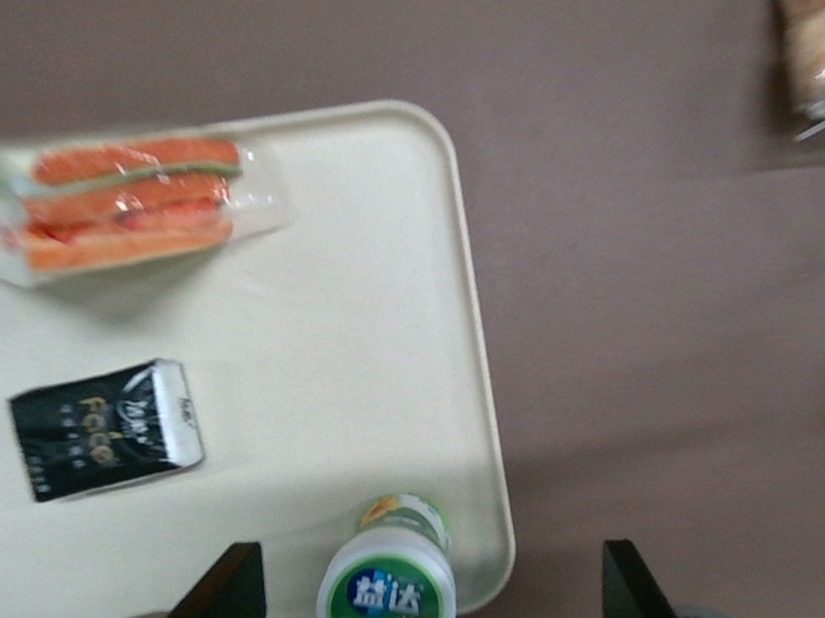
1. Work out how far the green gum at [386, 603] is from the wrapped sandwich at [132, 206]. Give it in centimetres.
Roughly 18.9 cm
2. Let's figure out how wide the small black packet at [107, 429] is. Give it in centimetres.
Roughly 5.3 cm
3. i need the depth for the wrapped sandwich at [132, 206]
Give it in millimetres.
Roughly 238 mm
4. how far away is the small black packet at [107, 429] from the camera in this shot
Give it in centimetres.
Roughly 27.2 cm
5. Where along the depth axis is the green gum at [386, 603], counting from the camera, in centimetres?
Roughly 18.4 cm
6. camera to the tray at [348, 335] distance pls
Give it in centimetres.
Roughly 30.5 cm
